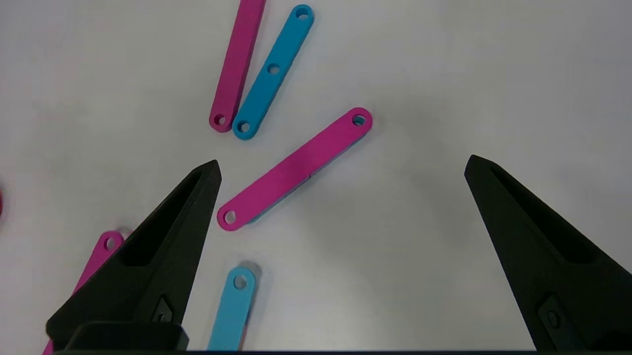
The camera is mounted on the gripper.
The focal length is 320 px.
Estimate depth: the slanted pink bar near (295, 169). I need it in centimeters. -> Roughly 22.2 centimeters.
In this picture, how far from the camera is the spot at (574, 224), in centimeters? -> Roughly 20.7 centimeters.
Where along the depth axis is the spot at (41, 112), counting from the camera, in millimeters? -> Roughly 273 millimeters.
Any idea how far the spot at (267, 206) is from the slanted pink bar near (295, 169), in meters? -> Roughly 0.032 meters.
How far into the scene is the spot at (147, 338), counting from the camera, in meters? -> Roughly 0.061 meters.
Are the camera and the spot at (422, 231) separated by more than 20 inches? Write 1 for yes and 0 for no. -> 0
